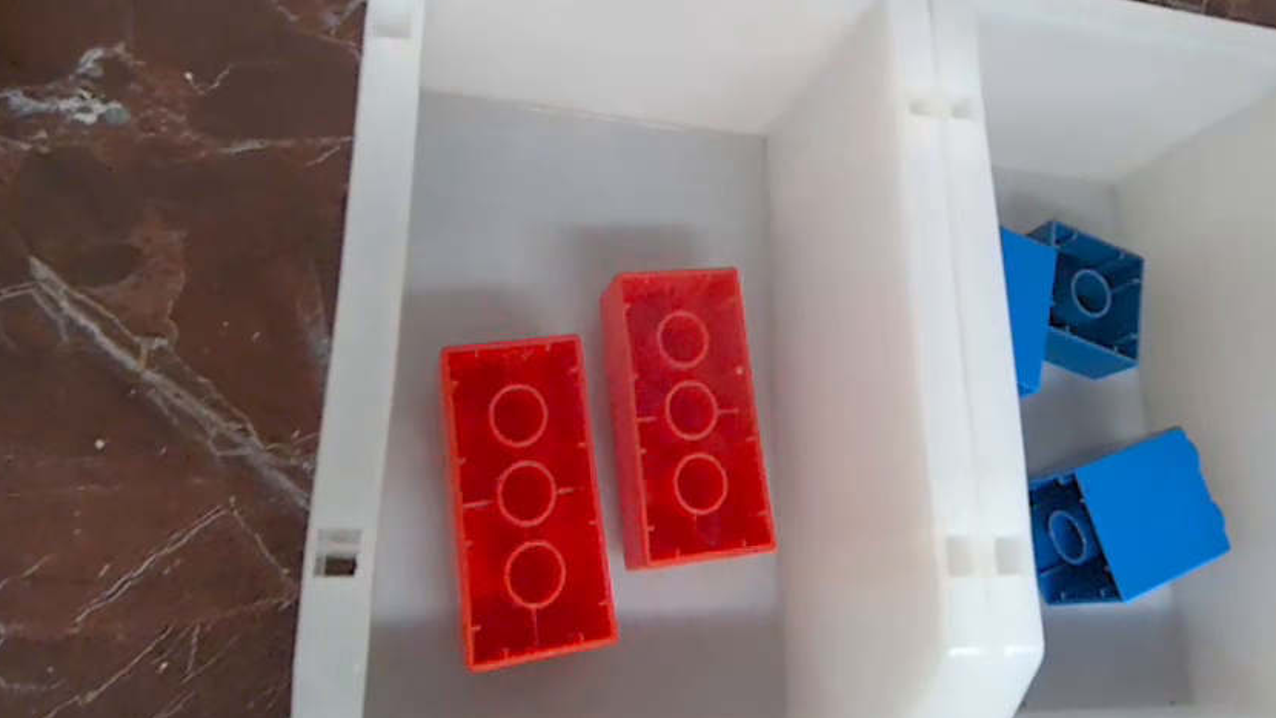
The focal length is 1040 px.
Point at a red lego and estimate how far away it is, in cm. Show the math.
Position in the image: (683, 409)
Endpoints: (612, 423), (756, 406)
Apparent span = sqrt((756 - 612)^2 + (423 - 406)^2) = 145 px
Real span: about 3.5 cm
Depth = focal length * real span / apparent span = 1040 * 3.5 / 145 = 25.1 cm
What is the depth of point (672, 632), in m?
0.249
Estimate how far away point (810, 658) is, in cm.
24.1
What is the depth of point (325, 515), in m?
0.164
